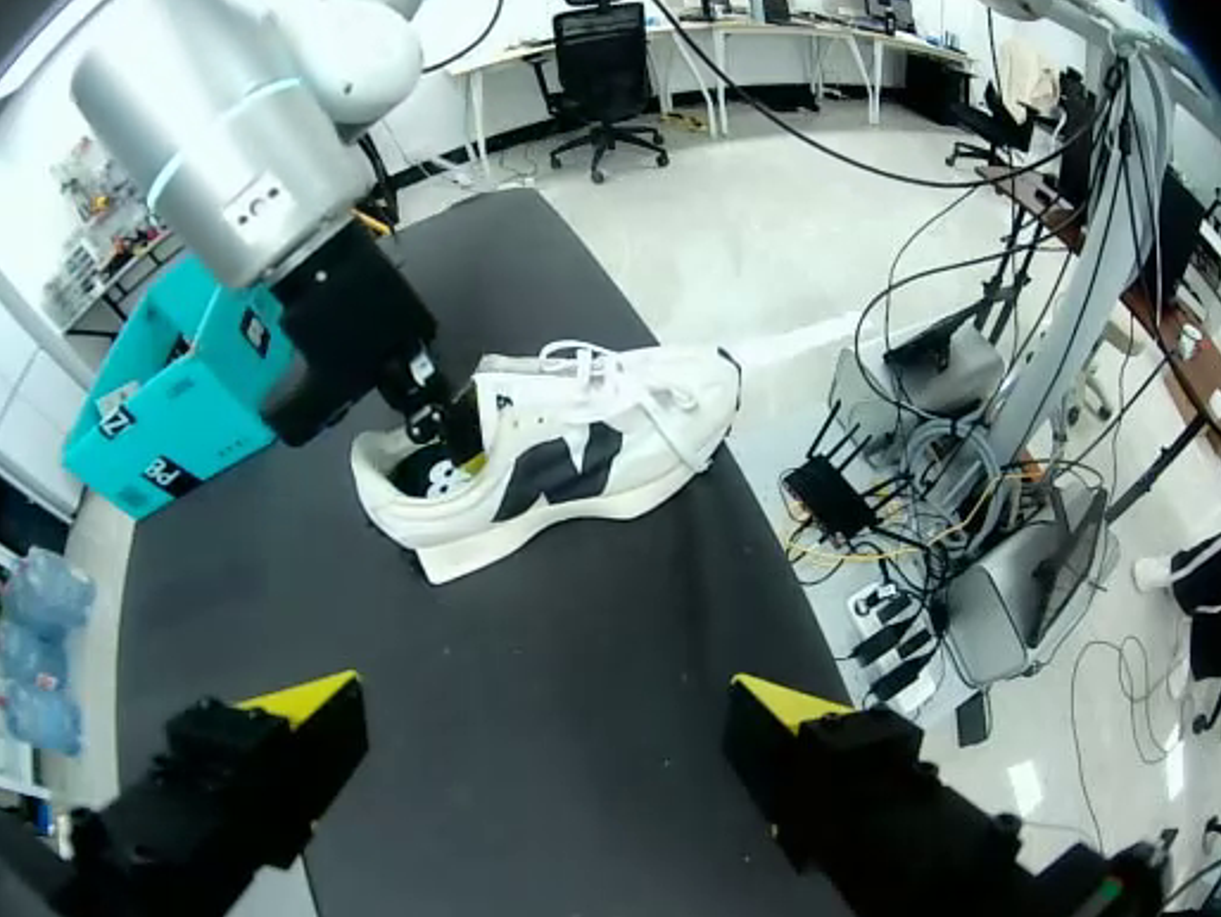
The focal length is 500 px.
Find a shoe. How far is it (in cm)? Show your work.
Pixel: (592, 431)
Opposite edges: (524, 359), (577, 516)
Size in pixels = √((577 − 524)² + (516 − 359)²) = 166 px
Physical size ≈ 11.7 cm
Depth = focal length × physical size / size in pixels = 500 × 11.7 / 166 = 35.2 cm
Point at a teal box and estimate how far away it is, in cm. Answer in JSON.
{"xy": [203, 348], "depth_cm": 40.0}
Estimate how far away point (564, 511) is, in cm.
36.2
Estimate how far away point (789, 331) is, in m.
1.373
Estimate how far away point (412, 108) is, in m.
2.262
